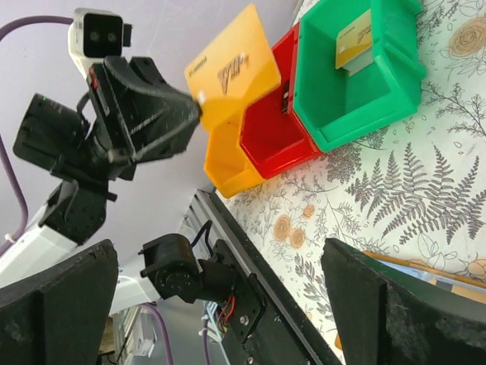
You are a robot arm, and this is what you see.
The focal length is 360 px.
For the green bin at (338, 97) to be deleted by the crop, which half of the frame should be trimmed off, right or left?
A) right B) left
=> A) right
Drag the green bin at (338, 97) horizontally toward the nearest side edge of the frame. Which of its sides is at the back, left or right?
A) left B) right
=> A) left
